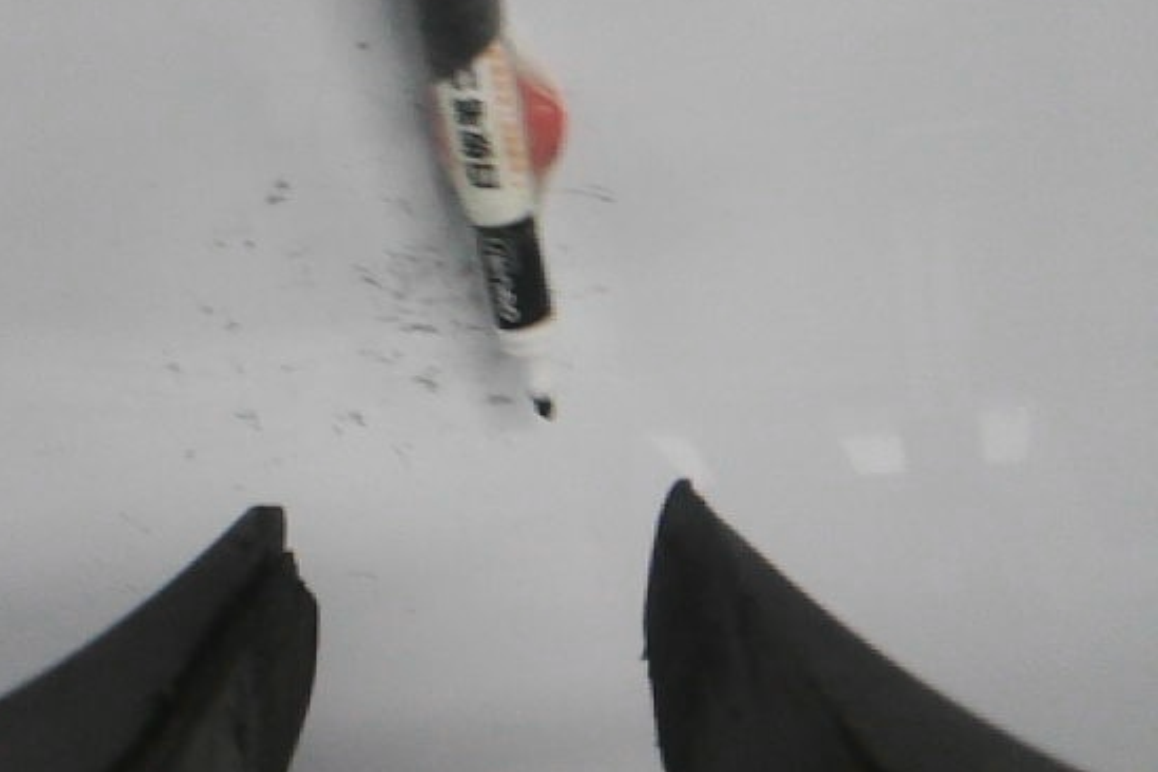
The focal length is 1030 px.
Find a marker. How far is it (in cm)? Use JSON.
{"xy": [479, 100], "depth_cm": 21.3}
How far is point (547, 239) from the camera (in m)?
0.26
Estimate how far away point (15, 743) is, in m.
0.07
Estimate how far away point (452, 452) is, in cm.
29.0
